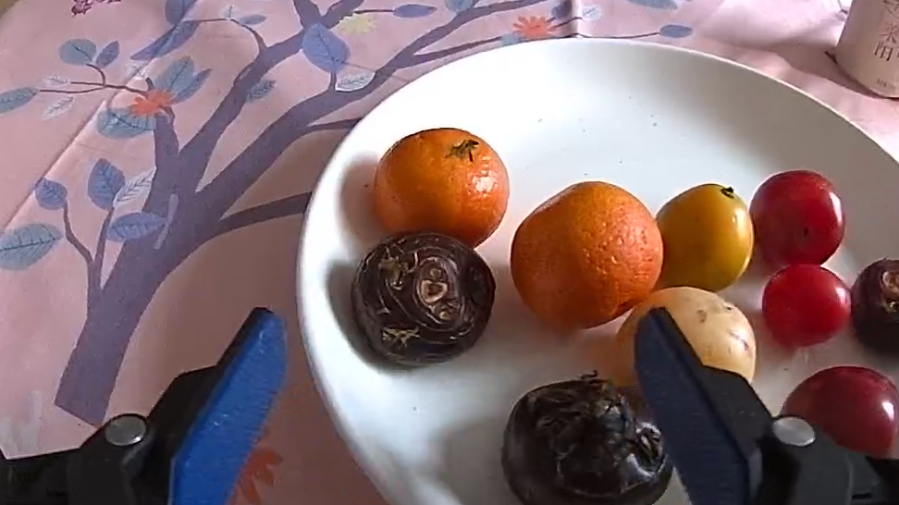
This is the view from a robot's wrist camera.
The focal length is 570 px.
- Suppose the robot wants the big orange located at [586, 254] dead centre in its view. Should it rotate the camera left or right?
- right
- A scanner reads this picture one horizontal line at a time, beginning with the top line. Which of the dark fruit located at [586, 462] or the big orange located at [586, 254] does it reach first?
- the big orange
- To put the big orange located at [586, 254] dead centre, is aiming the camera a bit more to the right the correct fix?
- yes
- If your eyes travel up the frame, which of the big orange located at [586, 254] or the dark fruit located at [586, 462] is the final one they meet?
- the big orange
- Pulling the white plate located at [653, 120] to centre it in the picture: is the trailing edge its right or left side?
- right
